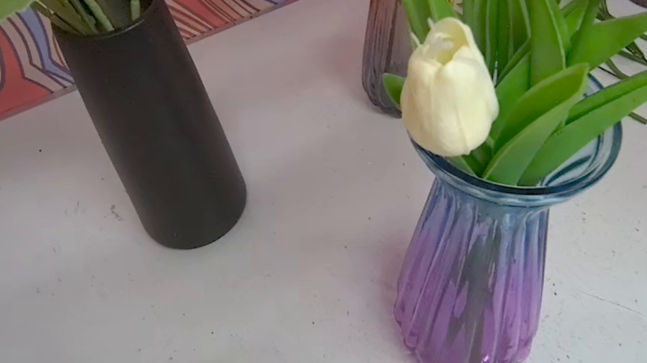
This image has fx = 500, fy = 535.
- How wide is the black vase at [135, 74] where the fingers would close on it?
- About 0.08 m.
